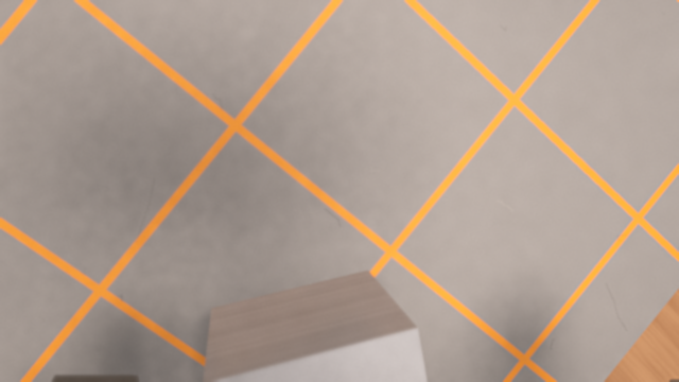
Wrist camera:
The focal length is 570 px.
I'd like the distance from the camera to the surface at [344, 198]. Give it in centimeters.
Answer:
Approximately 14 centimeters
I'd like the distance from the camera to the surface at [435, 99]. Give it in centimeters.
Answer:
Approximately 14 centimeters
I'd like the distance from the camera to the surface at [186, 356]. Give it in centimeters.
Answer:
Approximately 14 centimeters
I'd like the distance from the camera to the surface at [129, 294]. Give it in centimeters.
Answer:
Approximately 13 centimeters
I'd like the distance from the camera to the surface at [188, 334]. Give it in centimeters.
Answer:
Approximately 14 centimeters
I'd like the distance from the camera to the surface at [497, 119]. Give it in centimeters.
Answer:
Approximately 14 centimeters
